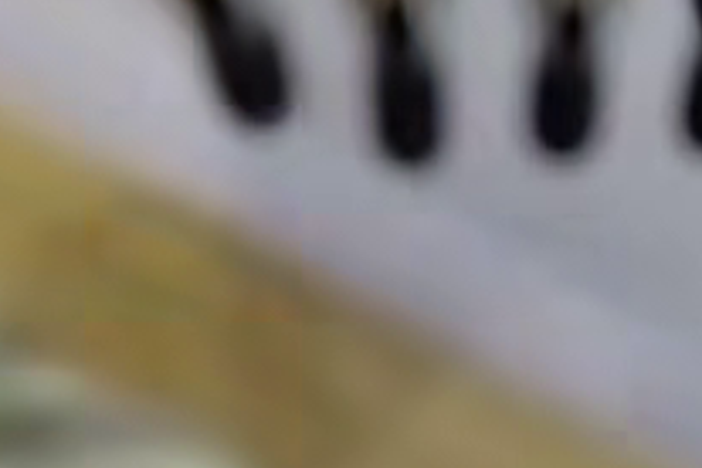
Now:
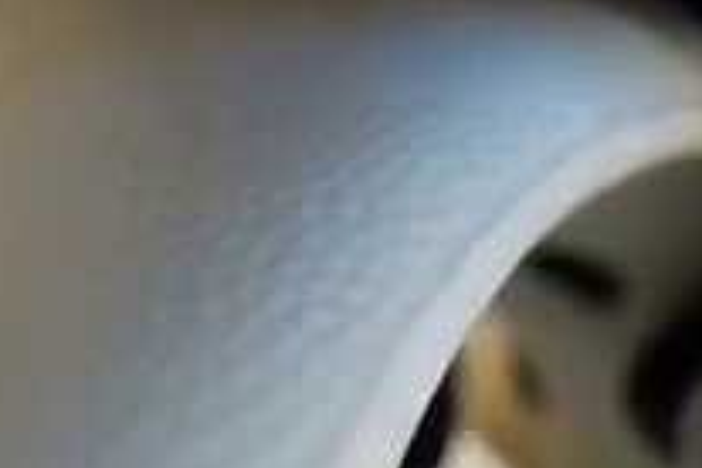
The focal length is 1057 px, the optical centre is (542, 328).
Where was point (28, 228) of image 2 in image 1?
out of view
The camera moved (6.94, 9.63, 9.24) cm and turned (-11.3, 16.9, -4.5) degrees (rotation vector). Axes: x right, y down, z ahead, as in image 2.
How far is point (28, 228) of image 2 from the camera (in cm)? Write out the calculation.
In image 1: out of view, so can't triangulate
Depth by eye ≈ 6.3 cm
